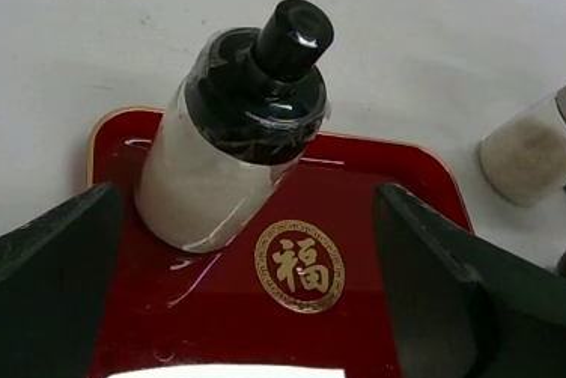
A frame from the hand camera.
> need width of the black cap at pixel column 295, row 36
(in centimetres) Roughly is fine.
2 cm
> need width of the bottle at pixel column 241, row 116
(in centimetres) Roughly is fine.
6 cm
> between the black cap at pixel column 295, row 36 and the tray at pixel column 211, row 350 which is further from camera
the tray
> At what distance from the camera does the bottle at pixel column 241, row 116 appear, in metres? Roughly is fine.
0.23 m
